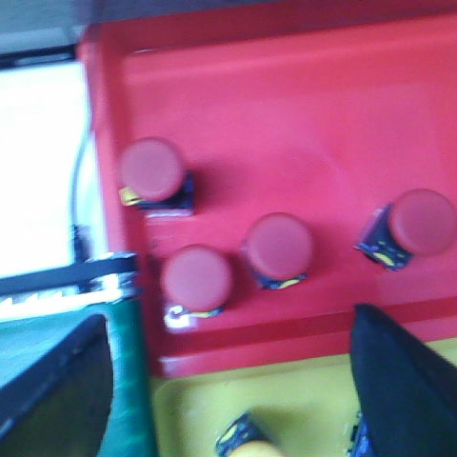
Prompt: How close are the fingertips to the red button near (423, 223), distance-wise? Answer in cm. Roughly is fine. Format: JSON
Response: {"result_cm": 18}

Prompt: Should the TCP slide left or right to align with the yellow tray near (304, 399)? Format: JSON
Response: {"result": "right"}

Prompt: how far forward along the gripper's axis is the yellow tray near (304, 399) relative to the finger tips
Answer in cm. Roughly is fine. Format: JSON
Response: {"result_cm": 16}

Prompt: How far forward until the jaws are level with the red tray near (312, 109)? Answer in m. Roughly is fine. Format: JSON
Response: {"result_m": 0.26}

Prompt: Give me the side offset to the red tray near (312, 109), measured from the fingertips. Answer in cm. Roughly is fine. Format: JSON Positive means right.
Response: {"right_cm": 6}

